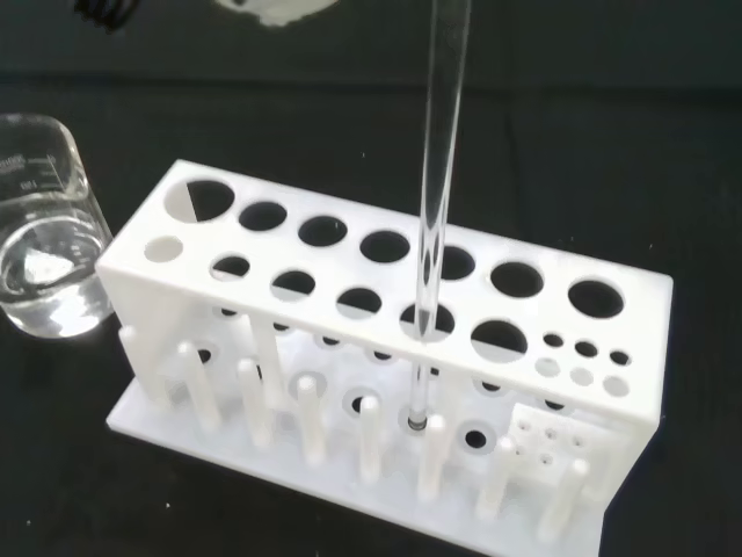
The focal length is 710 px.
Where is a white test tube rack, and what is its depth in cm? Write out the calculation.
Position in the image: (259, 295)
Endpoints: (114, 305), (653, 433)
Size in pixels = sqrt((653 - 114)^2 + (433 - 305)^2) = 554 px
Actual size: about 22.5 cm
Depth = focal length * actual size / size in pixels = 710 * 22.5 / 554 = 28.8 cm
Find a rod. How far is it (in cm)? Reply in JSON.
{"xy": [449, 22], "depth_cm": 15.0}
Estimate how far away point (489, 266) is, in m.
0.292
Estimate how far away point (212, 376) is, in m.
0.355
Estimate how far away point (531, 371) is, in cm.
25.8
